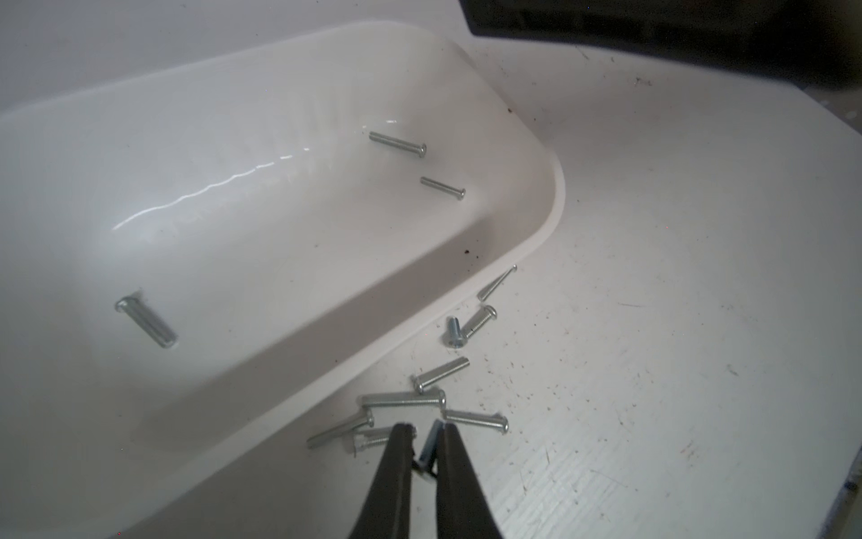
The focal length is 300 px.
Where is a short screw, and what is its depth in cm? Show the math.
Pixel: (486, 315)
Endpoints: (463, 332), (493, 309)
Size in pixels = √((493 − 463)² + (332 − 309)²) = 38 px
Real size ≈ 2.3 cm
Distance = focal length × real size ÷ size in pixels = 300 × 2.3 ÷ 38 = 18.2 cm
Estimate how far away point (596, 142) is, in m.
0.267
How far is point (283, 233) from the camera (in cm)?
18.9
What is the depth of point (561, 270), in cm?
20.9
